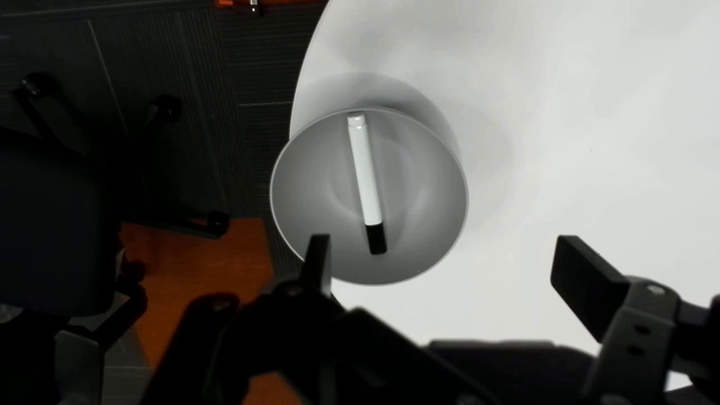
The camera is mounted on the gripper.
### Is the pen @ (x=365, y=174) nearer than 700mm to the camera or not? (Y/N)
Y

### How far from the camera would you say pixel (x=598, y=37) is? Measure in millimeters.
approx. 340mm

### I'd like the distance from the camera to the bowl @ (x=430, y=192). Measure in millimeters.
approx. 409mm

